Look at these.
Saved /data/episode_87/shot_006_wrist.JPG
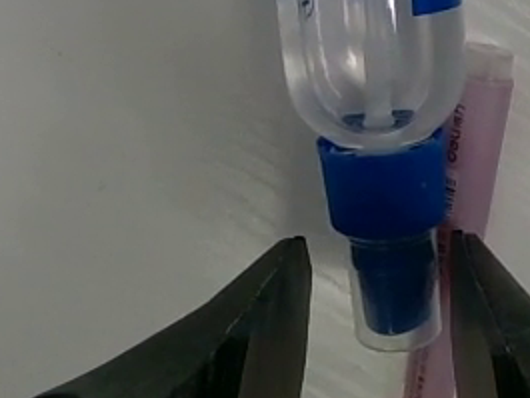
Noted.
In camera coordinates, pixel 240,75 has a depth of 156 millimeters.
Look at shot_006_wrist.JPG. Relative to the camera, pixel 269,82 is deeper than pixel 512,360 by 72 millimeters.
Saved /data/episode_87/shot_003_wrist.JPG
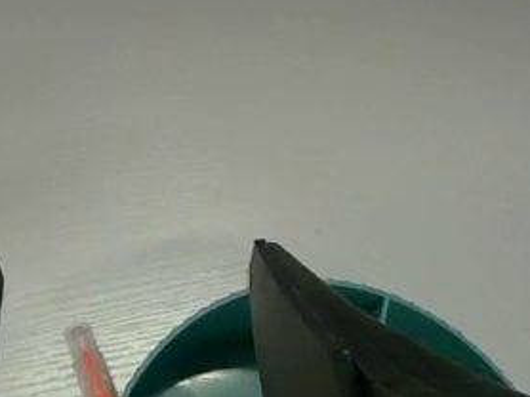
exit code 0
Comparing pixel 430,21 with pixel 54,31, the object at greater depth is pixel 430,21.
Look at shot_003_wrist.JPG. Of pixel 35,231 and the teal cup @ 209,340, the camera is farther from pixel 35,231.
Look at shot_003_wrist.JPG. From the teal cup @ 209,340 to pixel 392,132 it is 194 millimeters.
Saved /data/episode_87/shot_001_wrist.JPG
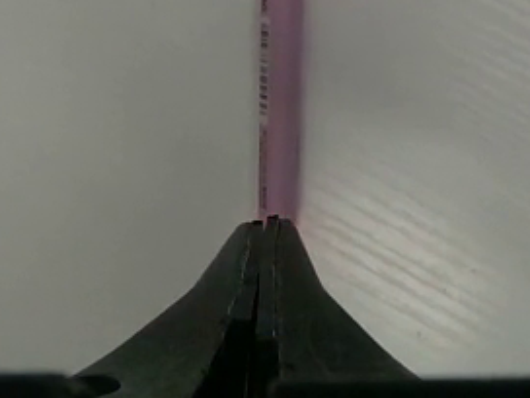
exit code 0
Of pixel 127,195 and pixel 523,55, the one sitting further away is pixel 127,195.
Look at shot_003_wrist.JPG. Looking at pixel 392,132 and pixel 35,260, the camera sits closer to pixel 35,260.
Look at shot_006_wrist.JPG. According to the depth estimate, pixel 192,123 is 162 millimeters from the camera.
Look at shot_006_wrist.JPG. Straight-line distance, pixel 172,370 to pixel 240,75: 80 millimeters.
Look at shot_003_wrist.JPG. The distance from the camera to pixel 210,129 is 387 millimeters.
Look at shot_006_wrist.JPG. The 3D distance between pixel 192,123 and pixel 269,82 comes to 18 millimeters.
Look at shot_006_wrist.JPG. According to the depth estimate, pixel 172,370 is 88 millimeters from the camera.
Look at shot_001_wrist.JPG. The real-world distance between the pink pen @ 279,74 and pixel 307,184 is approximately 33 millimeters.
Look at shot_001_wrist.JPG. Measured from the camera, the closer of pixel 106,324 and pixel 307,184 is pixel 307,184.
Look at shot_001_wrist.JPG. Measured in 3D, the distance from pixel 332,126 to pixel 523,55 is 53 millimeters.
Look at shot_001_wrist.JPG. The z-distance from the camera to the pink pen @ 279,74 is 203 millimeters.
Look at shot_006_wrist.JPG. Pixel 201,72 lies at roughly 158 millimeters from the camera.
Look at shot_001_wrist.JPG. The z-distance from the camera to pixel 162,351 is 86 millimeters.
